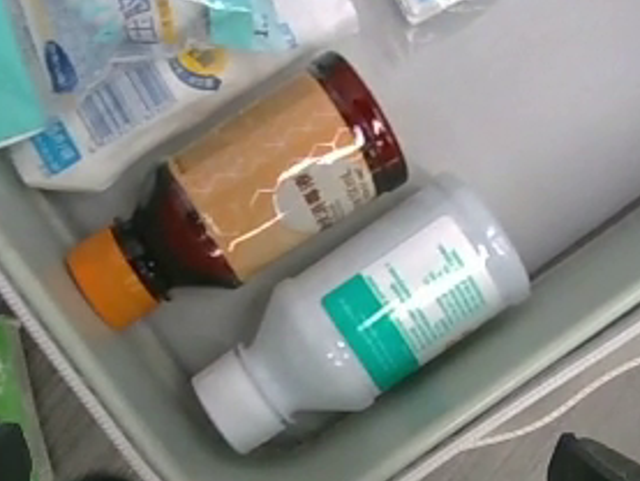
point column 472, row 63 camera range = 301 mm
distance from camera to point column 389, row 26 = 300 mm
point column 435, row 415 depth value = 231 mm
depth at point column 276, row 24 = 265 mm
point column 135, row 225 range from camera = 263 mm
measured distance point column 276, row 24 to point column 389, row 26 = 50 mm
